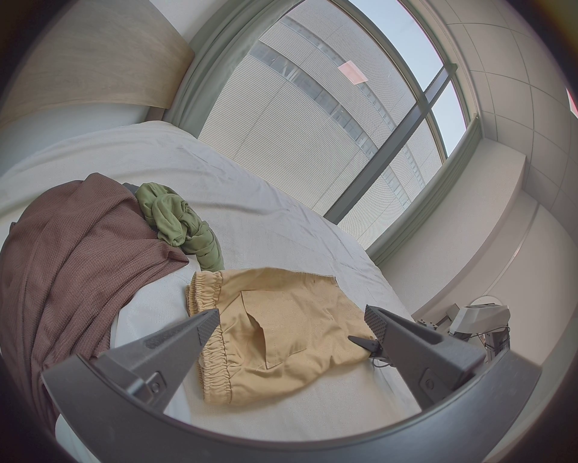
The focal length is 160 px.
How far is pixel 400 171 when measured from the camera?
134.9 centimetres

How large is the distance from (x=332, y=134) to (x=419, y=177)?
3.998 ft

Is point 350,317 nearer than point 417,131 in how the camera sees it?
Yes

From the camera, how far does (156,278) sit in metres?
0.148

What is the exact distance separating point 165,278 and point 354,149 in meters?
1.551

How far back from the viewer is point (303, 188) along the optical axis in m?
1.333

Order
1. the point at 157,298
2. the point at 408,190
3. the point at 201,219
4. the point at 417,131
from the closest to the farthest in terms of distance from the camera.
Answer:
the point at 157,298 < the point at 201,219 < the point at 417,131 < the point at 408,190

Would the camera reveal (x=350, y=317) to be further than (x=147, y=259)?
Yes

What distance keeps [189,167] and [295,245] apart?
487mm

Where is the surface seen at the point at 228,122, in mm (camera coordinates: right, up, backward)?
(-421, 758, -903)

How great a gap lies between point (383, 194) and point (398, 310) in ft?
3.783

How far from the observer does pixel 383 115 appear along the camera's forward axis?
1101 millimetres

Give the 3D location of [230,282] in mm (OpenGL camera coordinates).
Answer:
(-72, -62, -179)

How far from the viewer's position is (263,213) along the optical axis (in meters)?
0.597

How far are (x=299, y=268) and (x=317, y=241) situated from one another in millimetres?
320

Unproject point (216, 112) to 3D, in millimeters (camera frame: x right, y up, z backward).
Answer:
(-493, 815, -845)

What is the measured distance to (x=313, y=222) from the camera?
39.24 inches

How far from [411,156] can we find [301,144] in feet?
3.945

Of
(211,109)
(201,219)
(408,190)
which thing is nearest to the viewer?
(201,219)

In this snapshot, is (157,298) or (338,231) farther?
(338,231)

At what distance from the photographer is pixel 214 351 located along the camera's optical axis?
13.3 cm

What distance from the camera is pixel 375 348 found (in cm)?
28.6

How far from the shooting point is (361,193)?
135.9 cm
